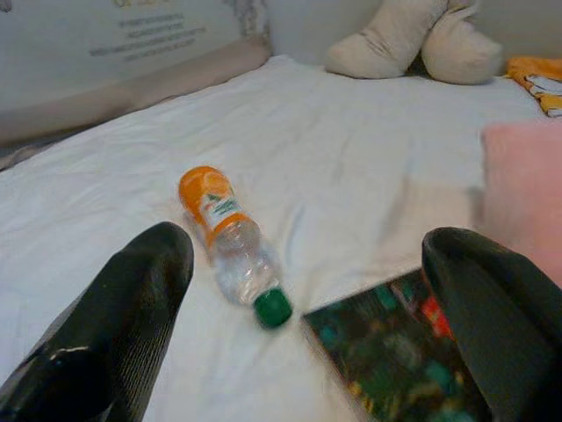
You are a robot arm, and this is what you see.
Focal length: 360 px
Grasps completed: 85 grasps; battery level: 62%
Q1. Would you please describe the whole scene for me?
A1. A clear plastic bottle with an orange section and a green cap lies on a white sheet, between two dark gripper fingers. A dark, multicoloured flat item and something pink are on the right. Further back there are beige, rounded plush-looking shapes and an orange patterned cloth.

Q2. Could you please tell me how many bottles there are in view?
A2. There is one bottle in view.

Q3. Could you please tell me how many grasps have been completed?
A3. 85 grasps have been completed.

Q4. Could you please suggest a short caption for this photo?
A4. Bottle lying on a white sheet

Q5. Between the bottle near <232, 245> and pixel <230, 90>, what's closest to the camera?
A5. bottle near <232, 245>

